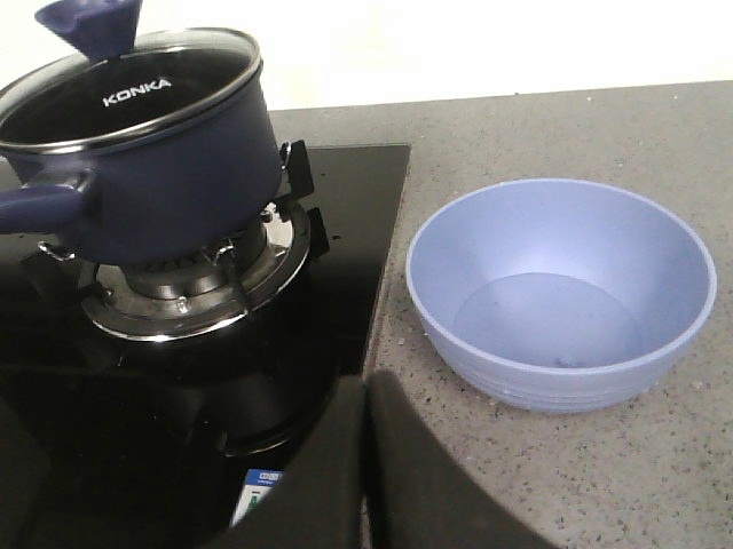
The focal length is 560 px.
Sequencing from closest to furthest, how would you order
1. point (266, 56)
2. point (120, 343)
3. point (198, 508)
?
1. point (198, 508)
2. point (120, 343)
3. point (266, 56)

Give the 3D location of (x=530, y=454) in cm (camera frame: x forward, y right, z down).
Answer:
(28.8, 8.2, 9.8)

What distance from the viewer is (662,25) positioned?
1.769ft

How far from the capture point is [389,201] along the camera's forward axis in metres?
0.477

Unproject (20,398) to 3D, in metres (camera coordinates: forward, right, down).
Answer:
(0.359, -0.223, 0.086)

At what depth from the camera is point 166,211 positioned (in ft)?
1.056

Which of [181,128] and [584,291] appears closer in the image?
[181,128]

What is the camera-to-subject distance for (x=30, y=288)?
1.480 ft

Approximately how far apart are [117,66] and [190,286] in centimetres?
14.8

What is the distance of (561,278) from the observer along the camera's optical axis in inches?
14.27

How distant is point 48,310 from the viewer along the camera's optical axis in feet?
1.395

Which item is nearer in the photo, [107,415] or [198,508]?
[198,508]

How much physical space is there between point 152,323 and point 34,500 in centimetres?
12.4

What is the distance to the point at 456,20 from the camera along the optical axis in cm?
56.3

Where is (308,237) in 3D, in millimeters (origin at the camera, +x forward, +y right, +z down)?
(442, -49, -20)

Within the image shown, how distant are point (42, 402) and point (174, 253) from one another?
128 mm

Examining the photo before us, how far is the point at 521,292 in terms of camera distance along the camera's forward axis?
36.0 cm

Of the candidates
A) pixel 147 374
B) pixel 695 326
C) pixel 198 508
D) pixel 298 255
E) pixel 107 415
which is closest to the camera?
pixel 695 326

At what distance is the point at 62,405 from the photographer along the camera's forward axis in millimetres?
350

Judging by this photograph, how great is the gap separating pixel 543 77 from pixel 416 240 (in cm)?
36.1

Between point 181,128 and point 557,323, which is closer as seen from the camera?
point 181,128

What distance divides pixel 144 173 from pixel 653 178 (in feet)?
1.249

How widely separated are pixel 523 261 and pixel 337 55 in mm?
354
